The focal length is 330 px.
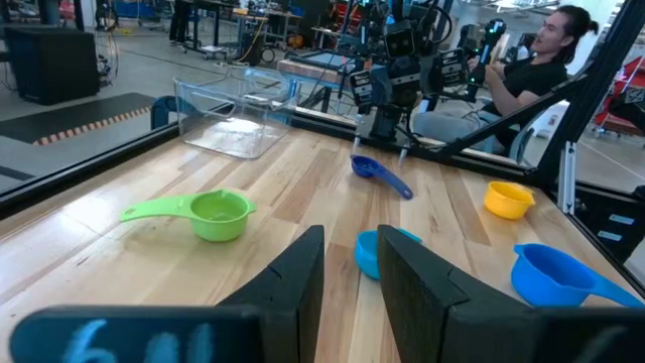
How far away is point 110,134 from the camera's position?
2.294 metres

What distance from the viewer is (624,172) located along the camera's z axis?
2996mm

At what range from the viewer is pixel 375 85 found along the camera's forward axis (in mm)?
535

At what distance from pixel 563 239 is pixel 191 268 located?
548mm

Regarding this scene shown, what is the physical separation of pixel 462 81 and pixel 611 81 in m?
0.321

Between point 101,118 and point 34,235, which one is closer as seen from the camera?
point 34,235

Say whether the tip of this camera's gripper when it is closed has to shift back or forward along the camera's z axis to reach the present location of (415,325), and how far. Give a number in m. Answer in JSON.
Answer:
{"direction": "back", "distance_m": 0.035}

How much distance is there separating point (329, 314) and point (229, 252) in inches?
4.89

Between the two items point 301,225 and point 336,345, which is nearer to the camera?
point 336,345

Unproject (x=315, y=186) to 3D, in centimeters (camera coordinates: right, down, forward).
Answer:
(-1.4, 0.3, 52.0)

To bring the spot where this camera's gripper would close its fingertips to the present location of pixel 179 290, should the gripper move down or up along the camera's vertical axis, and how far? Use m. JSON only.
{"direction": "down", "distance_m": 0.076}

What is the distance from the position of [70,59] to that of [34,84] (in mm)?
329

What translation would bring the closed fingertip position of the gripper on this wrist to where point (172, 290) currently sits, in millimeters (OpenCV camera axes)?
(-145, 76, 179)

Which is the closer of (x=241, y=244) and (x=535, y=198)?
(x=241, y=244)

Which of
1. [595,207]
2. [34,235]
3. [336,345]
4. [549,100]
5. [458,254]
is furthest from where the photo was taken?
[595,207]

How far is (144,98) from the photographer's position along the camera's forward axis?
3.112 m

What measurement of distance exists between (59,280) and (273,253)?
0.621 feet

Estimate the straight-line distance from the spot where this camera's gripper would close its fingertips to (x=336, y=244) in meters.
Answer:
0.289

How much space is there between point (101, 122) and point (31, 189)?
8.411ft

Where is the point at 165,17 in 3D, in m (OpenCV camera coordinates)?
(-2.532, -2.654, 5.151)

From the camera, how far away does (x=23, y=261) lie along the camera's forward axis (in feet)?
0.939

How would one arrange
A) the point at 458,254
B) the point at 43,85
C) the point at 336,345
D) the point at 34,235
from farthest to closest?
the point at 43,85 > the point at 458,254 > the point at 34,235 > the point at 336,345

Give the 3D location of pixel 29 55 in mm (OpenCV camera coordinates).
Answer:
(-2226, -969, 2441)

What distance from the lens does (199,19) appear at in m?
4.553

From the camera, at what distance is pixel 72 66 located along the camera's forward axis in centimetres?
268.9

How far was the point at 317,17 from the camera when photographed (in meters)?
4.034

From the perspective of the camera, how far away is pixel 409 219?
0.483 metres
